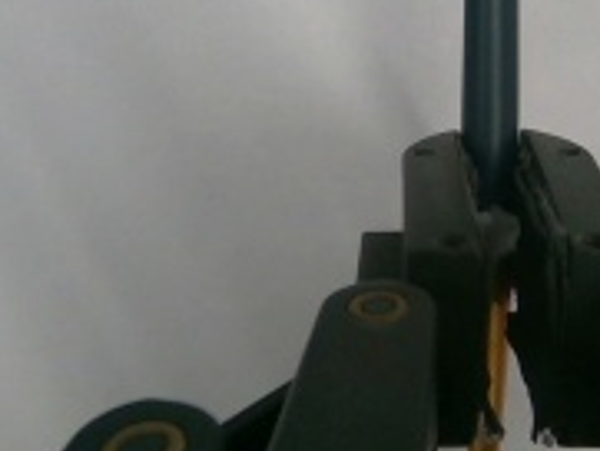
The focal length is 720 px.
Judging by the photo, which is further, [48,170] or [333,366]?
[48,170]

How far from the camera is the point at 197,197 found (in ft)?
0.51

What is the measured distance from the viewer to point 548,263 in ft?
0.26

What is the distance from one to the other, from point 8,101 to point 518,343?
12.4cm

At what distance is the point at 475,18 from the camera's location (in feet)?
0.33

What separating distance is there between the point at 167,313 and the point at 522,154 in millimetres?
86

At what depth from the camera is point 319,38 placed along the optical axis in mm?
150

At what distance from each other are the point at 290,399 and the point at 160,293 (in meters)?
0.10

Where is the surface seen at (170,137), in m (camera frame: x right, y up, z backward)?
(-0.027, 0.019, -0.157)

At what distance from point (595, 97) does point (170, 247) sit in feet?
0.31

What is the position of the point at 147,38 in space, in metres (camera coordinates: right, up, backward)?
(-0.032, 0.040, -0.158)

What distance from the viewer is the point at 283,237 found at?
6.02 inches

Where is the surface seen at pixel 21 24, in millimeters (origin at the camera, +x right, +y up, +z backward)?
(-59, 44, -164)

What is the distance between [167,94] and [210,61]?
0.038 ft

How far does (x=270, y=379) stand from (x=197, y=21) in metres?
0.08

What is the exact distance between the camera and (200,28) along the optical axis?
15.5cm

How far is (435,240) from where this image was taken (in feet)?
0.26

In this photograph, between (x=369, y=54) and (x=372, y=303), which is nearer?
(x=372, y=303)

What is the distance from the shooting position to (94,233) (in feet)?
0.53

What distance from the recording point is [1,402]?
0.547 feet

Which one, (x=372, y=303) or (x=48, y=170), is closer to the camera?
(x=372, y=303)
